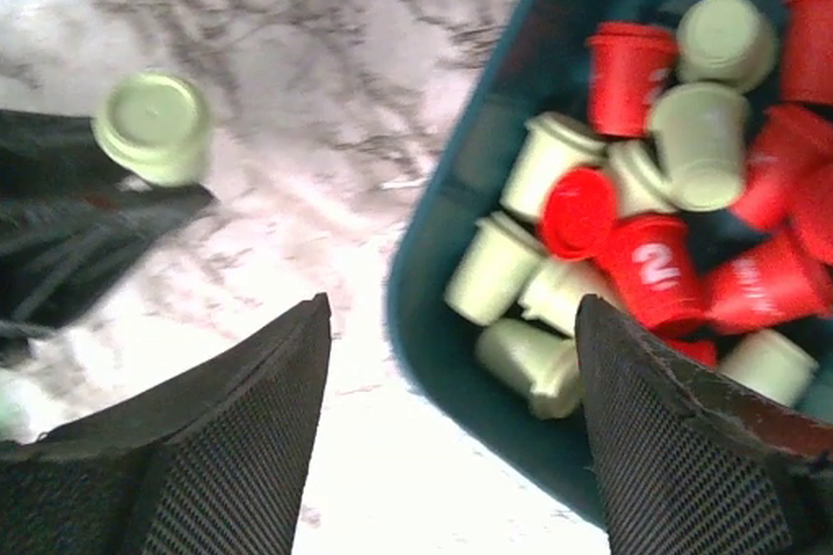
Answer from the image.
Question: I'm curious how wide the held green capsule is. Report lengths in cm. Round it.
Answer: 4 centimeters

